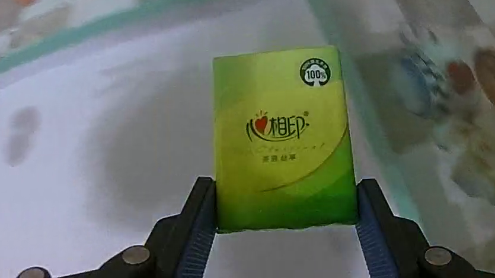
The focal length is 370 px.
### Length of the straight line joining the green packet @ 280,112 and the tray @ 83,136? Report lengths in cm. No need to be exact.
Just about 16 cm.

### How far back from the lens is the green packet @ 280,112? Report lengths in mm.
Estimated at 116 mm.

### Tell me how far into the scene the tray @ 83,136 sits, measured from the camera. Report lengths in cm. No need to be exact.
21 cm, roughly.

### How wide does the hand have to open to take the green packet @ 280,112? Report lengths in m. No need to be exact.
0.04 m wide.

